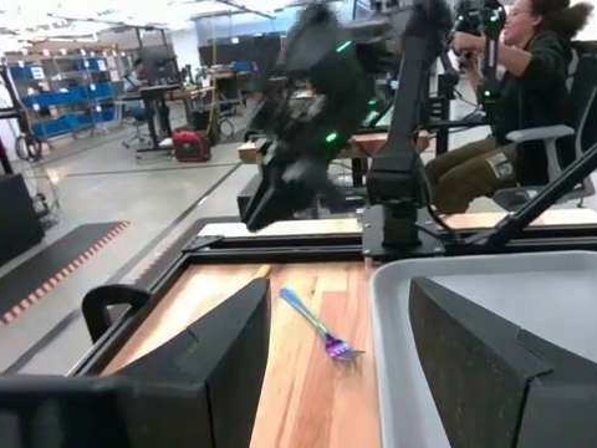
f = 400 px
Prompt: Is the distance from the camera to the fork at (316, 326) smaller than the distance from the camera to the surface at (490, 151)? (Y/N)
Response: Y

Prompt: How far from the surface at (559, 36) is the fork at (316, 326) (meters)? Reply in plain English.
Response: The estimated distance from the surface at (559, 36) to the fork at (316, 326) is 1.874 m.

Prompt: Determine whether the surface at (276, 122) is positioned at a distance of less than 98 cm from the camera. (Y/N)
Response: Y

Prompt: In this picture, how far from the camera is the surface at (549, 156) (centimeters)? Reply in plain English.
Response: The surface at (549, 156) sits 174.9 cm from the camera.

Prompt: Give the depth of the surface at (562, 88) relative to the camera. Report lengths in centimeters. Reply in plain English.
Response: Looking through the camera, the surface at (562, 88) is about 174.5 cm away.

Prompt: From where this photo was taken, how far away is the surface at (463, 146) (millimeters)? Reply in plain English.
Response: The surface at (463, 146) has a depth from the camera of 2189 mm.

